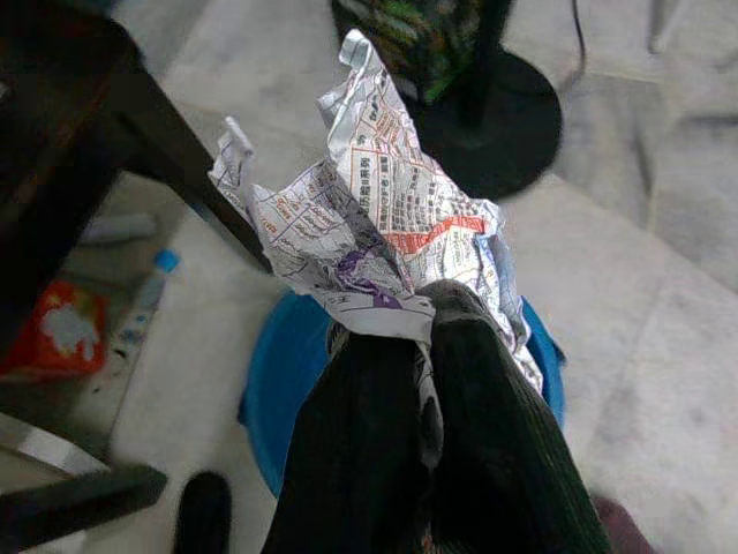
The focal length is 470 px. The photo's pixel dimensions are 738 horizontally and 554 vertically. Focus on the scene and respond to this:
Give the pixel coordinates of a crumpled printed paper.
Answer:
[375,231]

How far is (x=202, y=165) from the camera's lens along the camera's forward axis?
41.8 centimetres

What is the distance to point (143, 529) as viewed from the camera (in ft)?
2.02

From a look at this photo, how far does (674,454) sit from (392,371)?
0.68 metres

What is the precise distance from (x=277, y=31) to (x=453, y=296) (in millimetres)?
841

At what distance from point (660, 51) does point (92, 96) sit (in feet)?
2.64

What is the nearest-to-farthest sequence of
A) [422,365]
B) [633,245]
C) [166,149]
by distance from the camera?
1. [422,365]
2. [166,149]
3. [633,245]

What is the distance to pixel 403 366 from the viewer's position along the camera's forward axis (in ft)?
0.21

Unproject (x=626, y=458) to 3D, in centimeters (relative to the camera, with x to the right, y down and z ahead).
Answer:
(32.6, 23.2, 59.0)

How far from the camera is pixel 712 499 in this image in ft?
1.88

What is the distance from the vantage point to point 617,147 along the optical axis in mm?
689

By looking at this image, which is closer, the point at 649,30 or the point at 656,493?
the point at 656,493

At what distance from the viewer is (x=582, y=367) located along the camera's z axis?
620mm

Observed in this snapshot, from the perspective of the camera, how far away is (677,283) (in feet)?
2.09

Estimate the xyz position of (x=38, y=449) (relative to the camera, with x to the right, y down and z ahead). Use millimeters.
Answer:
(-341, 180, 484)

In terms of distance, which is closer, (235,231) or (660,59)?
(235,231)

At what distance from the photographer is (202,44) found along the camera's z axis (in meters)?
0.80

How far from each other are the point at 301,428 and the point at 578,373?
2.092 feet
